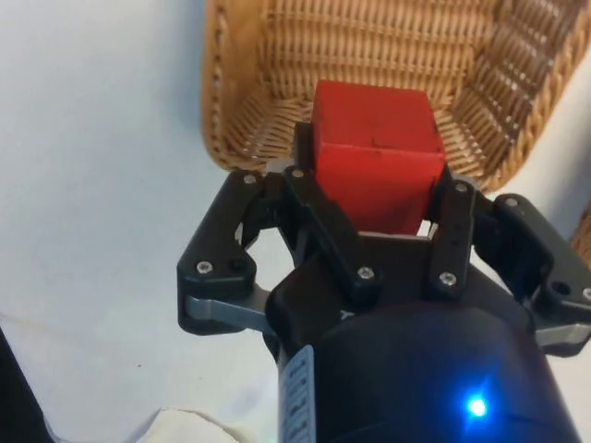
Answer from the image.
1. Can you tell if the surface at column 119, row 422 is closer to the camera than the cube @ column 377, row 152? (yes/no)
no
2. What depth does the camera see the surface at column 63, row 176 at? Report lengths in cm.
Depth: 42.1cm.
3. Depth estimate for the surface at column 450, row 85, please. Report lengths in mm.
367mm, roughly.
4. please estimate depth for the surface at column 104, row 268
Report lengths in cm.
The camera is 48.9cm from the surface at column 104, row 268.
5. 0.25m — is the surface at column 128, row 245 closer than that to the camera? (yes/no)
no
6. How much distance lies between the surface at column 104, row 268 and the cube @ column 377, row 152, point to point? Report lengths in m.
Roughly 0.365m in a straight line.
